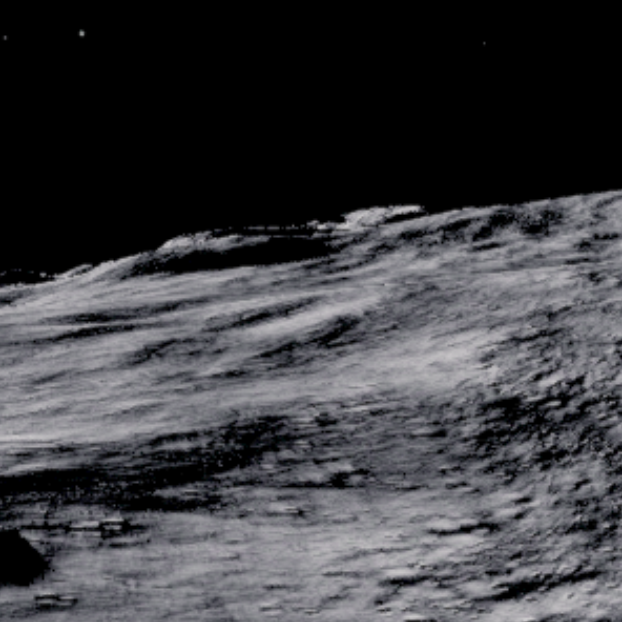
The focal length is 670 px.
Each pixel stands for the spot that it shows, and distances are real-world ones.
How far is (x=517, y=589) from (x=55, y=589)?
1169 centimetres

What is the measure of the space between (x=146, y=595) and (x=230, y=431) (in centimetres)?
1882

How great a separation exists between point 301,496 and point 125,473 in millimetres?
7327

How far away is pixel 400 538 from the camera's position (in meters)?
21.1

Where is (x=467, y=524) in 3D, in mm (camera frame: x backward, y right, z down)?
(-22749, 5082, 7264)

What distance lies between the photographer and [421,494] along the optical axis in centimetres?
2559

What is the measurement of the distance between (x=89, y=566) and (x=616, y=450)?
2276 centimetres

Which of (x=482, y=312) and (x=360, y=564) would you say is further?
(x=482, y=312)

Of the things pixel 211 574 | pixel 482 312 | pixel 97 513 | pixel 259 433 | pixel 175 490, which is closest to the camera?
pixel 211 574

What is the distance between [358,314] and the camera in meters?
74.8

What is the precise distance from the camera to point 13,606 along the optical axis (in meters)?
13.7

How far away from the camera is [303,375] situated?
163 feet

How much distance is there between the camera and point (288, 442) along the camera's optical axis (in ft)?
106

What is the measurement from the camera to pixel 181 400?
4203 centimetres

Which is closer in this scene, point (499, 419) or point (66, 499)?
point (66, 499)

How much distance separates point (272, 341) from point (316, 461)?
120ft

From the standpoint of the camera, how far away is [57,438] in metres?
32.0

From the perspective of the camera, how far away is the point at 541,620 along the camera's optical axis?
15894 mm

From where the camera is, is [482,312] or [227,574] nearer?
[227,574]

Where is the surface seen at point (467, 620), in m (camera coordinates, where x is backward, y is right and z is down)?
(-15.56, 3.53, 7.25)

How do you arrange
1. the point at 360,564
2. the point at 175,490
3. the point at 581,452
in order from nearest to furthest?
1. the point at 360,564
2. the point at 175,490
3. the point at 581,452

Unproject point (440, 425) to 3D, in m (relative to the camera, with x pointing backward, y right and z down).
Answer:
(-34.73, 6.31, 6.03)

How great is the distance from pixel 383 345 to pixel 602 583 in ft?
136
